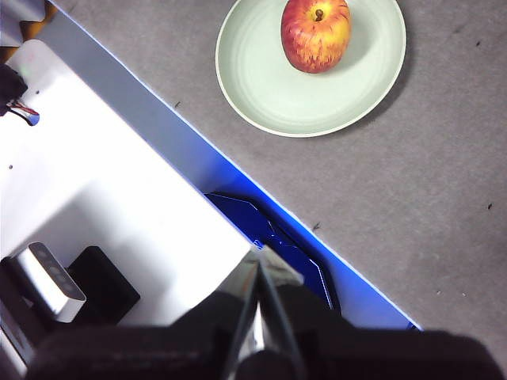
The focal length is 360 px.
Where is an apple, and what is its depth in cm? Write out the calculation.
Pixel: (314, 32)
Endpoints: (281, 36), (350, 36)
Size in pixels = 350 − 281 = 69 px
Physical size ≈ 6.6 cm
Distance from the camera = focal length × physical size ÷ size in pixels = 360 × 6.6 ÷ 69 = 34.4 cm
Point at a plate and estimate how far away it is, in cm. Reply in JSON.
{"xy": [269, 88], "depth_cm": 40.5}
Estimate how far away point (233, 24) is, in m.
0.420
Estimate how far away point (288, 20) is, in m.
0.340
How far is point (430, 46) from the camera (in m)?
0.376
